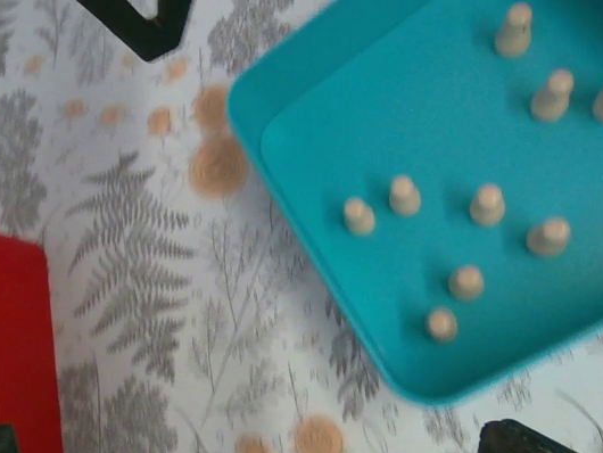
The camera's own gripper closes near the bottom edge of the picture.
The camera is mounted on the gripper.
Would a 9cm advance of the TCP along its approach vector fall short of the pawn at pixel <550, 101>?
[A] Yes
[B] No
Answer: A
Would a 10cm advance of the TCP along its approach vector fall short of the floral printed table cover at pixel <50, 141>?
[A] Yes
[B] No
Answer: A
Would a 30cm advance of the TCP along its approach vector fall short of the tray at pixel <382, 97>?
[A] No
[B] Yes
Answer: A
Before grasping the tray at pixel <382, 97>, what lateral and vertical alignment move is needed?
[A] 7.8cm to the left / 4.4cm up
[B] 7.8cm to the right / 4.4cm up
[C] 7.8cm to the right / 4.4cm down
[D] 7.8cm to the left / 4.4cm down
Answer: B
